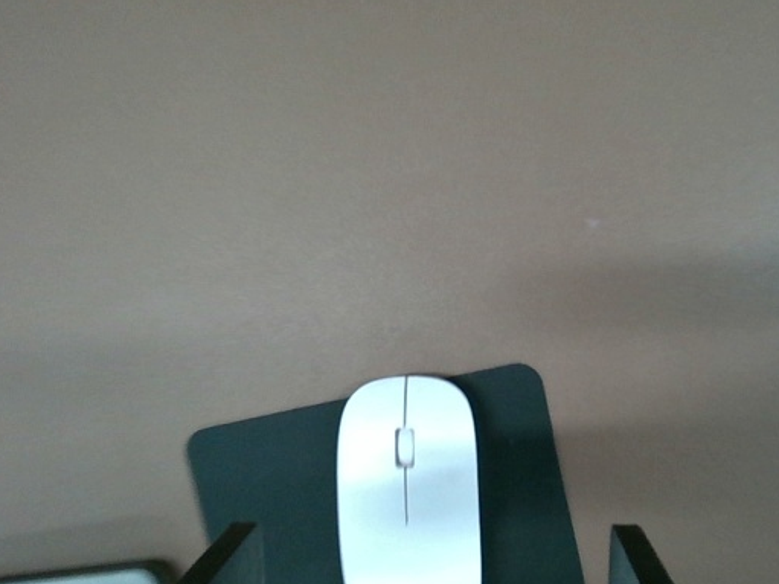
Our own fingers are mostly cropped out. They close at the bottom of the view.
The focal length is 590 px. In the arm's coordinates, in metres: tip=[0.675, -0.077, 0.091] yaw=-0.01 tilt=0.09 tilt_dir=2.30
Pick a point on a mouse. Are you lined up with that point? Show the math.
Mouse: pixel (409, 517)
Going straight down, the gripper lands at: (458, 485)
Offset right in the image ≈ -0.020 m
Offset up in the image ≈ -0.013 m
Image right, in the arm's axes = (cos(yaw), sin(yaw)) = (cos(-0.01), sin(-0.01)) = (1.000, -0.010)
Image up, in the arm's axes = (-sin(yaw), cos(yaw)) = (0.010, 1.000)
Move = offset right * image right + offset up * image up = -0.020 * (1.000, -0.010) + (-0.013) * (0.010, 1.000) = (-0.020, -0.013) m
Target = tip + move = (0.675, -0.077) + (-0.020, -0.013) = (0.655, -0.090) m
Distance to move = sqrt((-0.020)^2 + (-0.013)^2) = 0.024 m
Lined up (within 0.02 m)? 0.024 >= 0.02, so no
